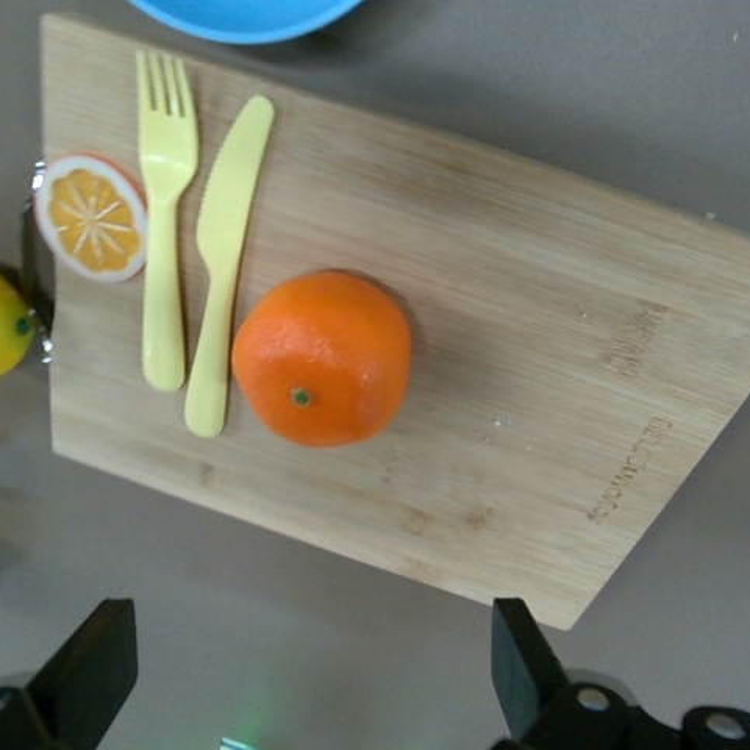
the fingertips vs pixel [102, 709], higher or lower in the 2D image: higher
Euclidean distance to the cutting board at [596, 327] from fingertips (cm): 17.5
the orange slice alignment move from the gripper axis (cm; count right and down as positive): (-11.2, -13.4)
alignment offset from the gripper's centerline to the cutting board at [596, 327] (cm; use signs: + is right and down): (11.6, -7.7)
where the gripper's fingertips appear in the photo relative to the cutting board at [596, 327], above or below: below
